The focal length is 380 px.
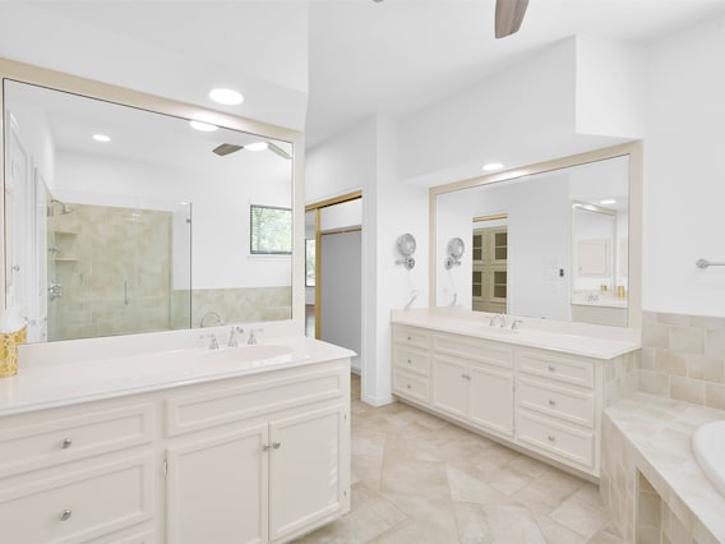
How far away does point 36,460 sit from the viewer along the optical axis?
122 centimetres

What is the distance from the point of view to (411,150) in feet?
11.9

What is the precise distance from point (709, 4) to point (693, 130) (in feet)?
2.19

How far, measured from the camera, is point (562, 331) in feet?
9.99

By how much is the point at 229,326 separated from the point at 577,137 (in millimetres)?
2507

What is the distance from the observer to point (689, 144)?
2.43 meters

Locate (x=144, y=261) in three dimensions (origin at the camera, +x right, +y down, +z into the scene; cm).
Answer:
(-119, -6, 204)

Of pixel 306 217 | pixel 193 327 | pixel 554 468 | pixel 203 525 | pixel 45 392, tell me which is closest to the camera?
pixel 45 392

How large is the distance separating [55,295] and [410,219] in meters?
2.95

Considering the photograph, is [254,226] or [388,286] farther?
[388,286]

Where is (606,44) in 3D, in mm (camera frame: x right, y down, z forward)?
(1547, -1448, 2500)

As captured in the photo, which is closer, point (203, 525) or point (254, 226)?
point (203, 525)

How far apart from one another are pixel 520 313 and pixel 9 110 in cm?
358

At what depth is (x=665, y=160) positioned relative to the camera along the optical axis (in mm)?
2532

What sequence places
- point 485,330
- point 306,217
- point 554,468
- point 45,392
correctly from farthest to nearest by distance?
1. point 306,217
2. point 485,330
3. point 554,468
4. point 45,392

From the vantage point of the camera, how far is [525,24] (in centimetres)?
232

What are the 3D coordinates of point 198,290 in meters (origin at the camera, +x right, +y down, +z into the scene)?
(-0.98, 0.11, 2.23)

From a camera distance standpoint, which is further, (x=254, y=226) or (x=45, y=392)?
(x=254, y=226)

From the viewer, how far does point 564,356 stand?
2507 millimetres

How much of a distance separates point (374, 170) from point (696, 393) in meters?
2.87

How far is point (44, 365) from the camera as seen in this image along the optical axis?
170 cm

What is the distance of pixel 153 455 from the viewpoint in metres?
1.43

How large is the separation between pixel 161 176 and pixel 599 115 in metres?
2.68
